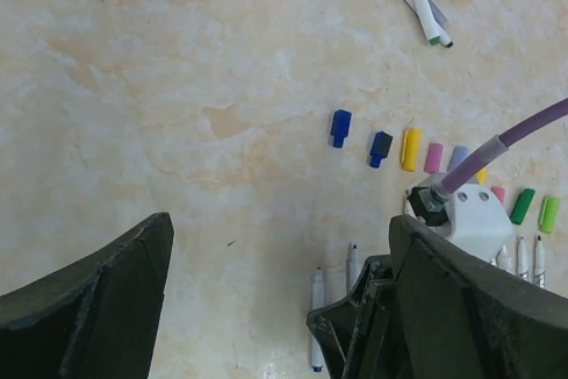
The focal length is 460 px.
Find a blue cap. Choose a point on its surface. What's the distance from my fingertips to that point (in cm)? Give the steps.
Where the fingertips would meet: at (282, 226), depth ≈ 14.9 cm
Blue cap: at (342, 118), depth ≈ 40.7 cm
Forward = object depth − fingertip depth = 40.7 − 14.9 = 25.8 cm
Right of the fingertips ≈ 5.5 cm
Down from the fingertips ≈ -6.4 cm
Distance = √(forward² + right² + down²) = √(25.8² + 5.5² + (-6.4)²) = 27.1 cm
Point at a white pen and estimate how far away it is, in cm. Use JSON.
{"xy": [538, 245], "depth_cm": 48.3}
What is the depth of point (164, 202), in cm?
35.1
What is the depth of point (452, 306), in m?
0.094
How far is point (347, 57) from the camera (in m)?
0.430
